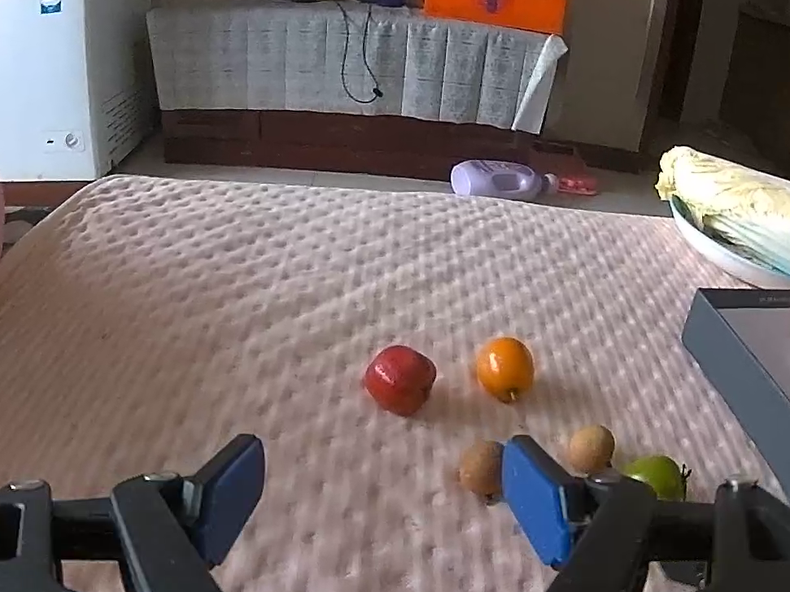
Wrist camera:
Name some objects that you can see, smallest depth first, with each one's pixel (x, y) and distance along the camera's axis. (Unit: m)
- green fruit: [667, 478], 0.254 m
- brown round fruit: [480, 465], 0.263 m
- brown round fruit: [591, 450], 0.278 m
- red apple: [400, 379], 0.302 m
- orange fruit: [504, 367], 0.319 m
- purple plastic bottle: [489, 178], 1.699 m

